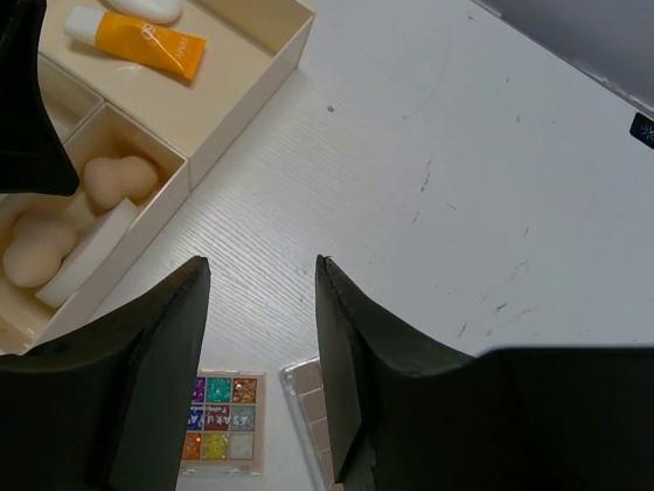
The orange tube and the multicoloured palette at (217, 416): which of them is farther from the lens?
the orange tube
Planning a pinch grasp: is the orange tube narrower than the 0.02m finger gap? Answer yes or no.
no
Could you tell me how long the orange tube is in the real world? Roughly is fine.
0.11m
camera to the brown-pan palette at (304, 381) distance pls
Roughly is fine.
0.35m
